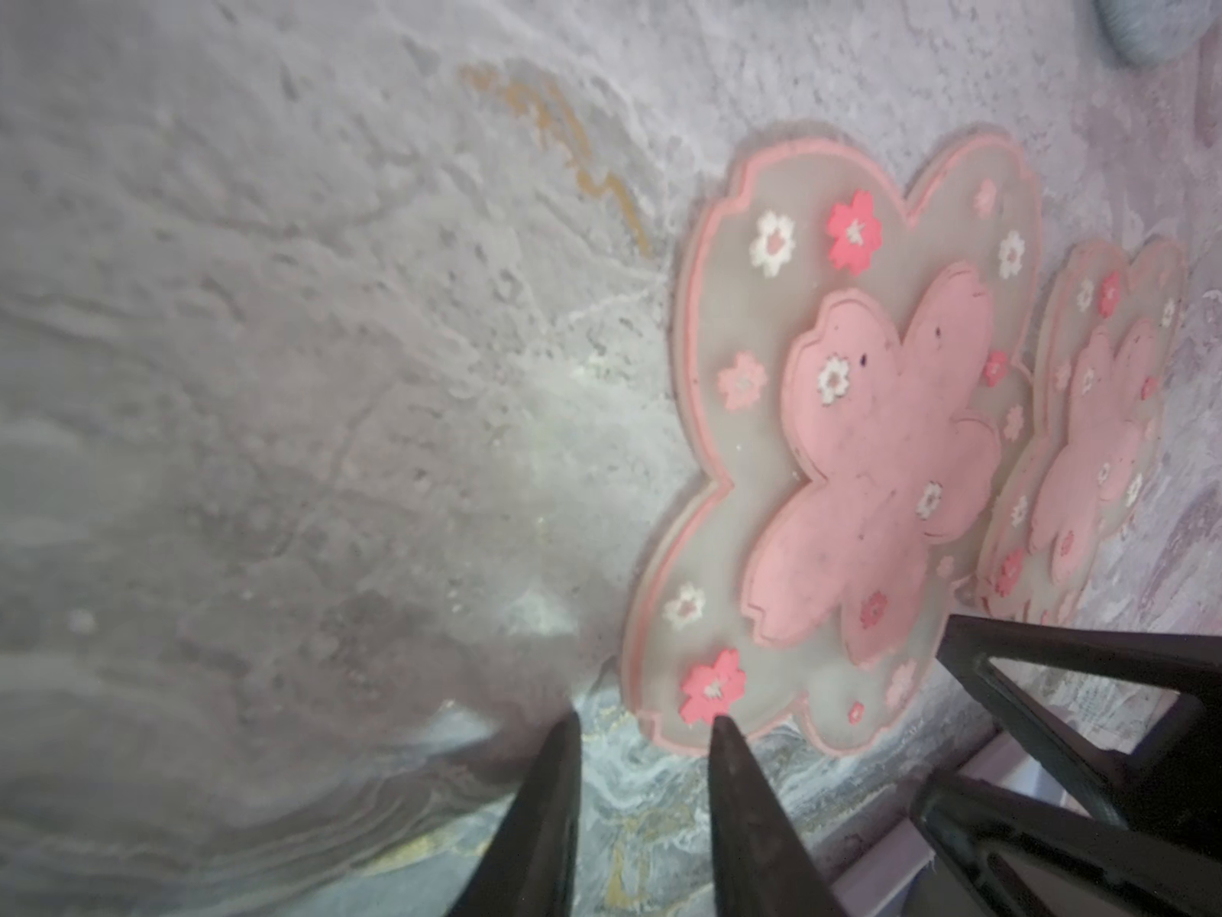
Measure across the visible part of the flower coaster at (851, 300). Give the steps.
True size ≈ 12.3 cm
Edge pixels: (799, 721), (882, 173)
Apparent size = sqrt((882 - 799)^2 + (721 - 173)^2) = 554 px
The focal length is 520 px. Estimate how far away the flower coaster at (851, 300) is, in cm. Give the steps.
Depth = focal length * true size / apparent size = 520 * 12.3 / 554 = 11.5 cm
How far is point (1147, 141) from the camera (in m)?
0.167
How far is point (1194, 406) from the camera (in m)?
0.265
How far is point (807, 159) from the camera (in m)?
0.095
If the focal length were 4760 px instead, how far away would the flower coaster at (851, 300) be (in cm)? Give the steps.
Depth = focal length * true size / apparent size = 4760 * 12.3 / 554 = 105.7 cm
